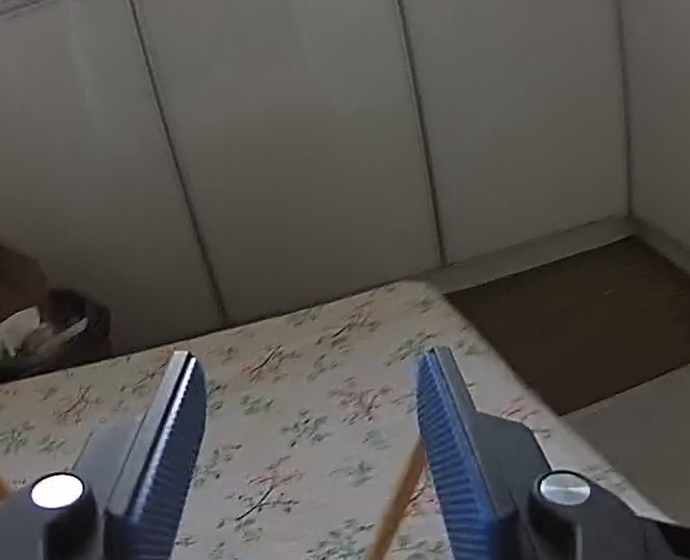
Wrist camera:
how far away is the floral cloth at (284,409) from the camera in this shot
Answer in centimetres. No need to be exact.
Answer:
It's 56 centimetres away.
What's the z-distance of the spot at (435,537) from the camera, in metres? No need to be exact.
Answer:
Somewhere near 0.42 metres.
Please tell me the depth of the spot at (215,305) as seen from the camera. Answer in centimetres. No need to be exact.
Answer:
Estimated at 111 centimetres.
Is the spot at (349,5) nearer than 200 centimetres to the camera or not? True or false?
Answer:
True
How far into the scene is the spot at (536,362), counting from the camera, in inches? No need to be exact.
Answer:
The spot at (536,362) sits about 40 inches away.
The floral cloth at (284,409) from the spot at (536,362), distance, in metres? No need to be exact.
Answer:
Around 0.59 metres.
